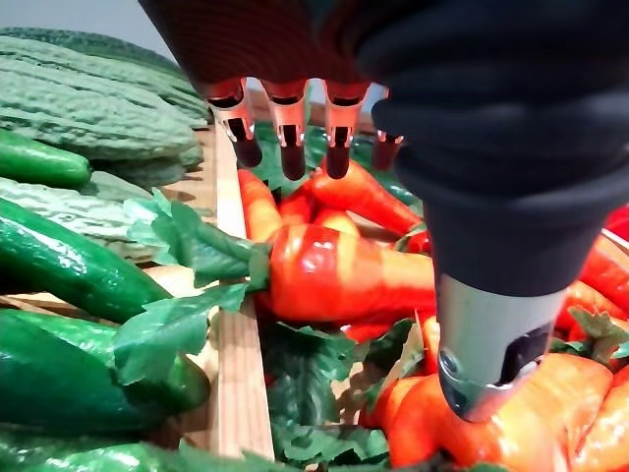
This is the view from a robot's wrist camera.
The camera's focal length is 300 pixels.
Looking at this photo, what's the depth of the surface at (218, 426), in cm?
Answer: 8.8cm
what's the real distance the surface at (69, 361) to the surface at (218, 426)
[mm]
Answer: 50mm
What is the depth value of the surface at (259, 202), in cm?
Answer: 20.5cm
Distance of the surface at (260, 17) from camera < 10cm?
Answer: yes
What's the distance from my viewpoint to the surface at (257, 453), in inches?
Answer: 3.3in
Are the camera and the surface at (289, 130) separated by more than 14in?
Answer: no
